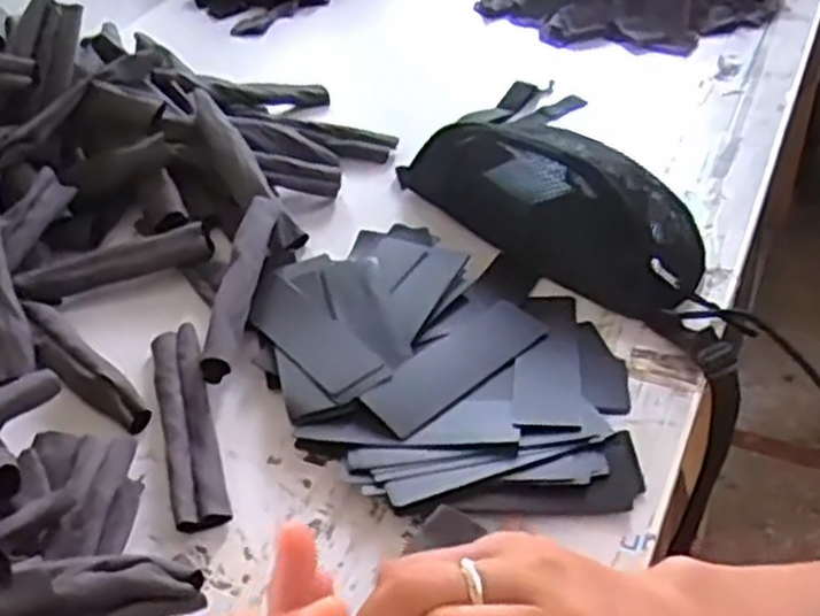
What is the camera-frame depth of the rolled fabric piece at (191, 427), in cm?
60.3
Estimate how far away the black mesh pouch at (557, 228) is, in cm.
73.5
